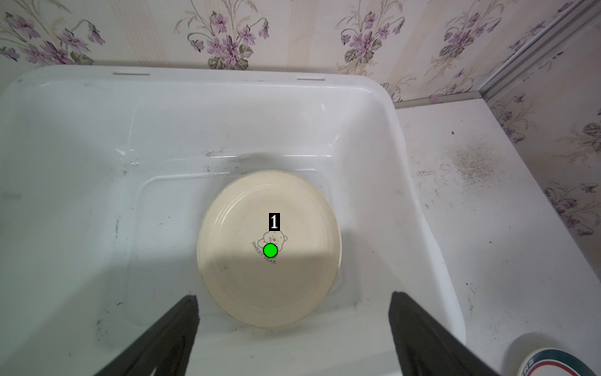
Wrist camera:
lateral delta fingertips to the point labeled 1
3.4 centimetres left
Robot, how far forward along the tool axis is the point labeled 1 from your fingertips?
14.2 centimetres
